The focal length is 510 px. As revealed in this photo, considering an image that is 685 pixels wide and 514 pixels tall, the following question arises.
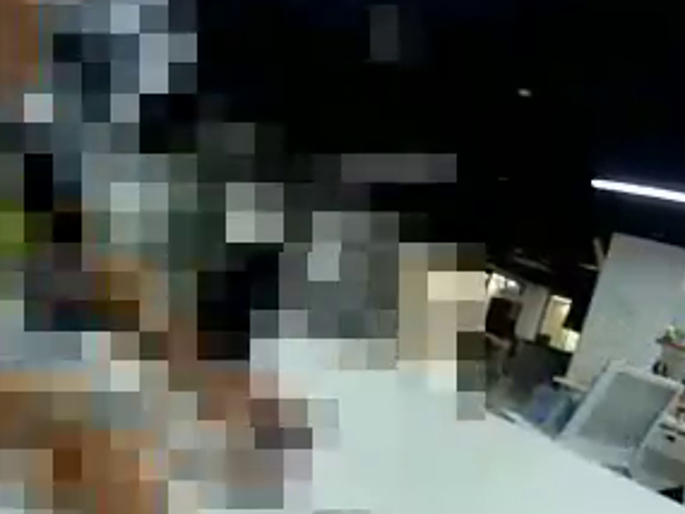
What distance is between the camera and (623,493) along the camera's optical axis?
788mm

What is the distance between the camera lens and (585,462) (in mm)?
969

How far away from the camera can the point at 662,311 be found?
4.403 meters

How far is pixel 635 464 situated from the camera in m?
1.592

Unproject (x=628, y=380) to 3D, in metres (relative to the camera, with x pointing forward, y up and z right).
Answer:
(1.405, -0.368, 0.915)

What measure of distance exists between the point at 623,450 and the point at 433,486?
1.359 meters

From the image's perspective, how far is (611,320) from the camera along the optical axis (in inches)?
191.79

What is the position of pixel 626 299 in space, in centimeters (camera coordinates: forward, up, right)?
(481.0, -33.2, 299.7)

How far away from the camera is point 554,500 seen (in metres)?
0.674

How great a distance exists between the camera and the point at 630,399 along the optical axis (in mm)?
1448

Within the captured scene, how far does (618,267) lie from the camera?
503.2 cm

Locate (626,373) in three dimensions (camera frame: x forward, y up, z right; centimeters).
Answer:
(138.6, -33.8, 89.0)

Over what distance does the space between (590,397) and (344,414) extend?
0.937 metres

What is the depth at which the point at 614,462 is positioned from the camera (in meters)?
1.585
